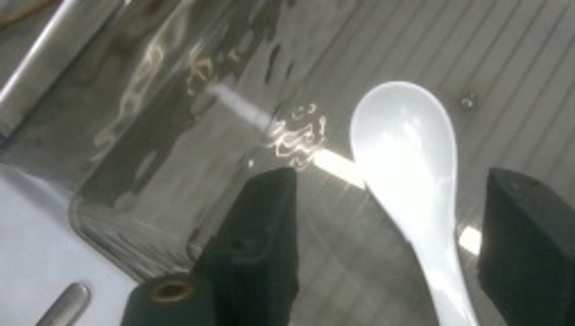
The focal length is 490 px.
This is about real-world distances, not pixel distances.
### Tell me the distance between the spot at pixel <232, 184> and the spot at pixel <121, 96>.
Close to 6.1 centimetres.

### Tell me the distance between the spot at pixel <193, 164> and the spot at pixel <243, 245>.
Close to 17.0 centimetres.

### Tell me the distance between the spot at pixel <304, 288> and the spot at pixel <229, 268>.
Close to 14.1 centimetres.

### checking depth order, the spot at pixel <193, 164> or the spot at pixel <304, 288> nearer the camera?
Looks like the spot at pixel <304, 288>.

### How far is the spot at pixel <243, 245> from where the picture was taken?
Around 7.6 centimetres.

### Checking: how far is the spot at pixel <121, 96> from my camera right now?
About 20.6 centimetres from the camera.

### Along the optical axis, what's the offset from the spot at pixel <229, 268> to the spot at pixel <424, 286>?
It's 12.2 centimetres farther away.

